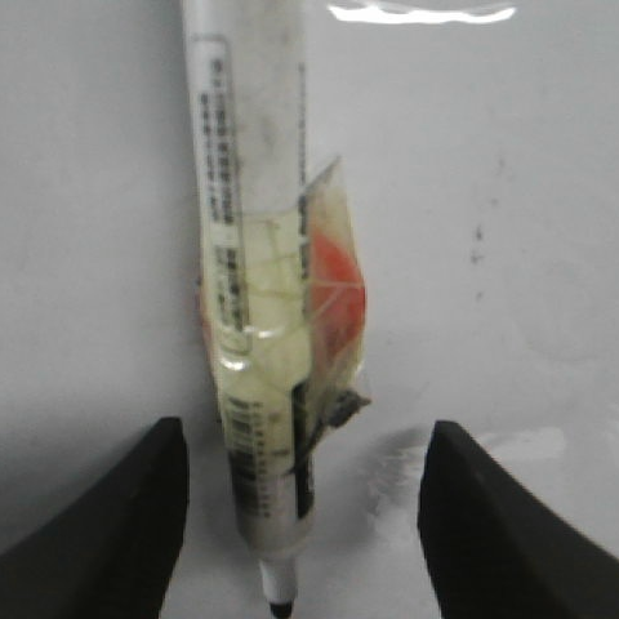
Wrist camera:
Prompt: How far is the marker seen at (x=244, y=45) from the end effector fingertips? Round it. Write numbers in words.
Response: Seven centimetres.

